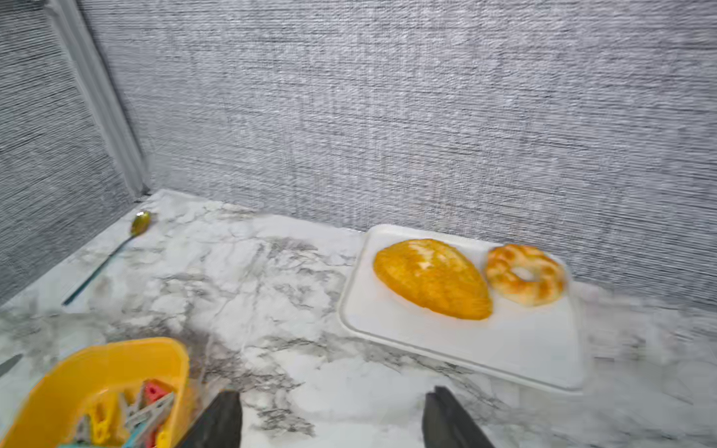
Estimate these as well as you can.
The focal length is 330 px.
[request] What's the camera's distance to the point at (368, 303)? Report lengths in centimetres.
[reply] ~48.8 centimetres.
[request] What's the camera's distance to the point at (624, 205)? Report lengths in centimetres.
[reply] ~46.5 centimetres.
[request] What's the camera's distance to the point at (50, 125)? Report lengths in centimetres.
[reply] ~55.7 centimetres.
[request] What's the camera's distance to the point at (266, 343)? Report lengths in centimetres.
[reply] ~44.3 centimetres.
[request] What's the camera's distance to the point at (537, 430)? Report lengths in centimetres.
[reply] ~36.3 centimetres.
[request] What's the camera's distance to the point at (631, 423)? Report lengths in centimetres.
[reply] ~37.0 centimetres.
